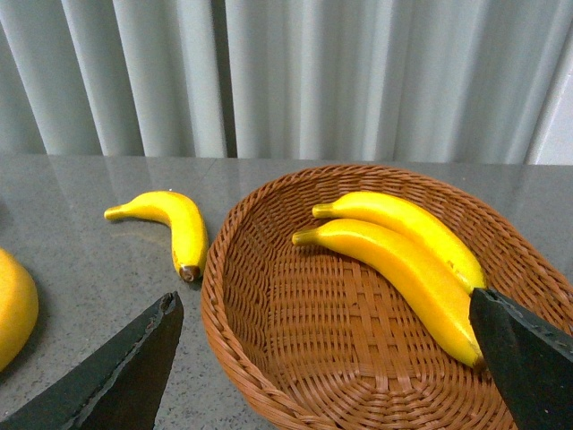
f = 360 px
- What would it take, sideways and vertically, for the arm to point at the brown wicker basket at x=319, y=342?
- 0.016 metres to the right and 0.148 metres down, roughly.
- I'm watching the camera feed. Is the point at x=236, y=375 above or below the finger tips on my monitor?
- In the photo, the point at x=236, y=375 is below the finger tips.
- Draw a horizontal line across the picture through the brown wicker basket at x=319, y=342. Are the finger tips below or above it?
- The finger tips appear above the brown wicker basket at x=319, y=342 in the picture.
